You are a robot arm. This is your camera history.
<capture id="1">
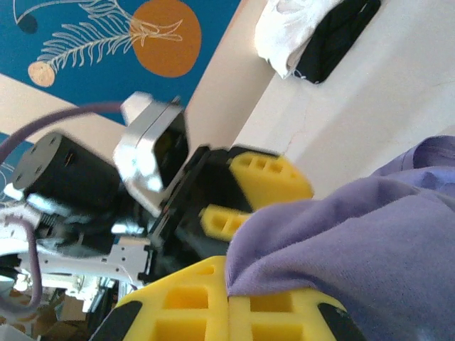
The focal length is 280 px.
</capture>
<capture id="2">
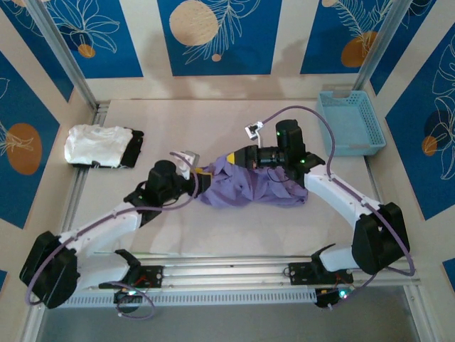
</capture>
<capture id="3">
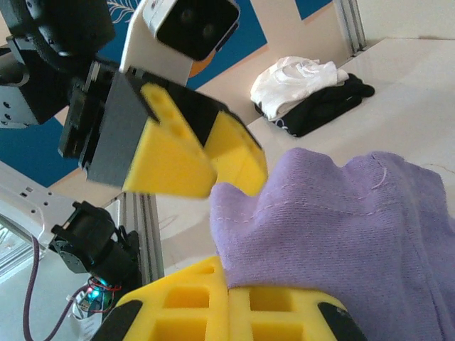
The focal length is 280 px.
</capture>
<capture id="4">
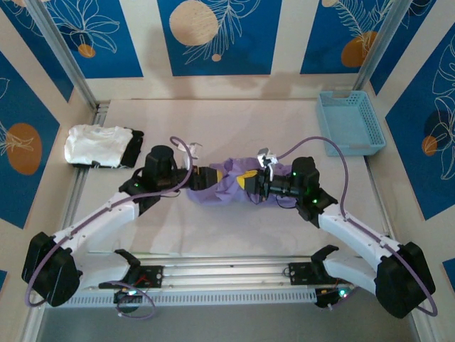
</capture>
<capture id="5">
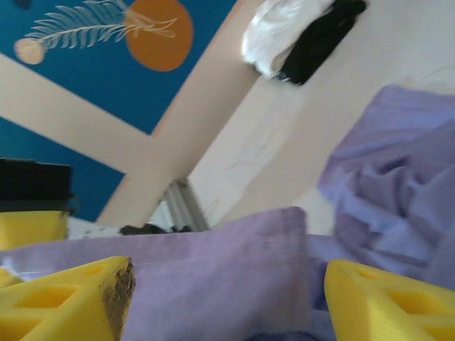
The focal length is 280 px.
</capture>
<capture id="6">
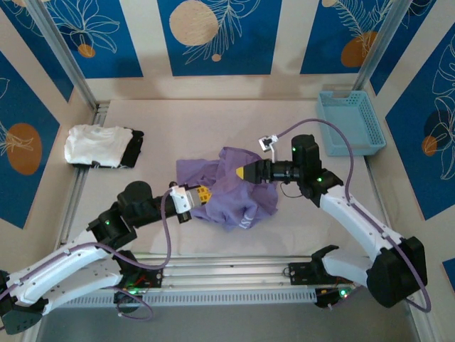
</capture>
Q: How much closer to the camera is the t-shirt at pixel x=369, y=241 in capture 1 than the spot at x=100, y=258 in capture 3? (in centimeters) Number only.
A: 35.6
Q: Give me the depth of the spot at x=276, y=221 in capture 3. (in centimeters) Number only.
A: 7.5
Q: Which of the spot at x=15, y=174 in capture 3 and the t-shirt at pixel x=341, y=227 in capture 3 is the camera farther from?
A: spot at x=15, y=174 in capture 3
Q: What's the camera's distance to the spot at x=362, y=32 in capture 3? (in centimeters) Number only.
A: 75.6
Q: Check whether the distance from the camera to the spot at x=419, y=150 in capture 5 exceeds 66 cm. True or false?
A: false
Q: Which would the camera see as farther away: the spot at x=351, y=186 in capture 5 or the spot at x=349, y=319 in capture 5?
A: spot at x=351, y=186 in capture 5
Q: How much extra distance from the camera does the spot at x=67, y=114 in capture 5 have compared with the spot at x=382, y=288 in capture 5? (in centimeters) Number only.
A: 57.8
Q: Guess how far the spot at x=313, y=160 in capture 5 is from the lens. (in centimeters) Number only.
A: 43.0
